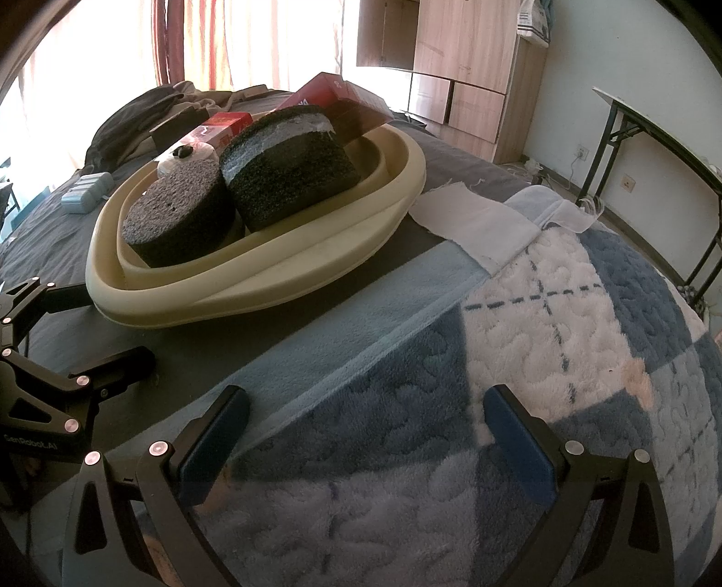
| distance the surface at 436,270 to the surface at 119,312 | 164mm. |
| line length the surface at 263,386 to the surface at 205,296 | 46mm. |
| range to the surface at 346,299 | 149mm. |
